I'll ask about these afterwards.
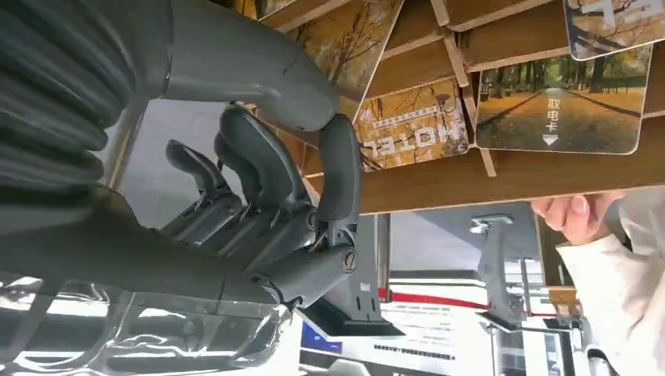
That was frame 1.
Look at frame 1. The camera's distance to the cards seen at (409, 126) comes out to 16 cm.
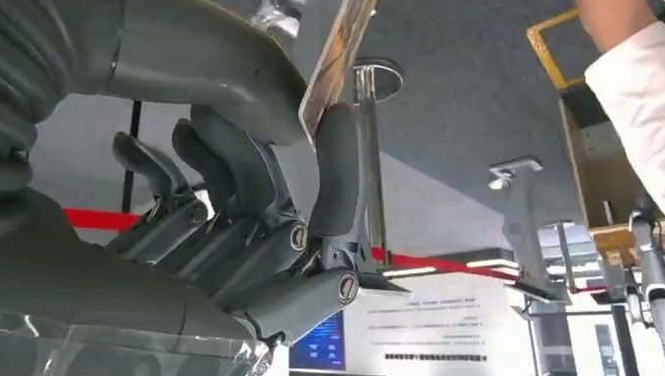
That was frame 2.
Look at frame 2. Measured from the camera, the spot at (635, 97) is 55 cm away.
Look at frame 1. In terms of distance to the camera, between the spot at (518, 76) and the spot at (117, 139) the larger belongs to the spot at (117, 139).
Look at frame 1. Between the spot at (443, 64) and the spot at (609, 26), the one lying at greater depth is the spot at (443, 64).
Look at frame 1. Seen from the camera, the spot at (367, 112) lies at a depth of 17 cm.
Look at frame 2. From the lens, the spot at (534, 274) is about 274 cm away.
